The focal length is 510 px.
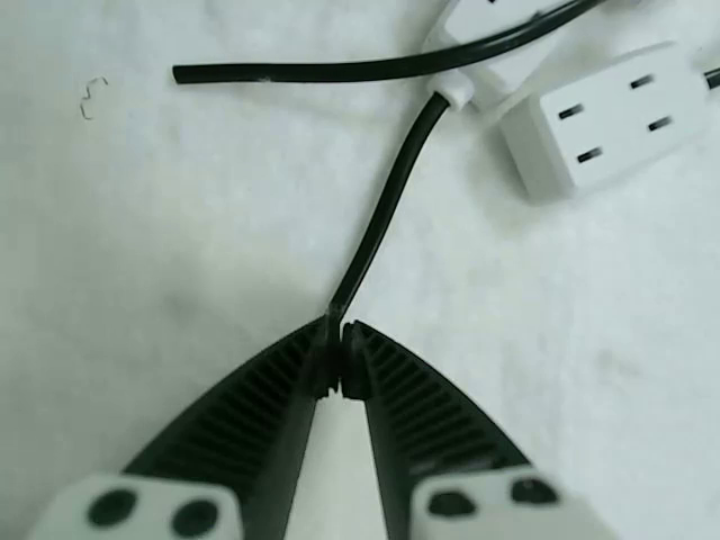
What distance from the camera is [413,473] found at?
0.081 meters

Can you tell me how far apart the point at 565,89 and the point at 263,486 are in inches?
4.48

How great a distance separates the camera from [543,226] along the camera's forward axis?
145 millimetres

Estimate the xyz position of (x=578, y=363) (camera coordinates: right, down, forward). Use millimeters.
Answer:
(63, 28, 144)

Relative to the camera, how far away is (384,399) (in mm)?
100

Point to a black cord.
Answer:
(383, 219)

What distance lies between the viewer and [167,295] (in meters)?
0.136

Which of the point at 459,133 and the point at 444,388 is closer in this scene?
the point at 444,388

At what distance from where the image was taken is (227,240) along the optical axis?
138 mm

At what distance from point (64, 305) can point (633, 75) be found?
0.158 m

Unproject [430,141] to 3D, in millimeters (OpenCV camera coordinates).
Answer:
(22, -34, 144)

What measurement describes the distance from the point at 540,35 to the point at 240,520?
127 mm

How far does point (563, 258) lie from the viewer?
145 mm

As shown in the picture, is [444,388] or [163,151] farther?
[163,151]

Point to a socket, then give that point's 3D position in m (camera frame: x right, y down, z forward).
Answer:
(608,118), at (0.064, -0.036, 0.129)

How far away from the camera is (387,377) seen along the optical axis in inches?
4.22

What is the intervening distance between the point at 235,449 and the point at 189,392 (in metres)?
0.054

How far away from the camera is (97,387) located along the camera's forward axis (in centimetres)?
13.3
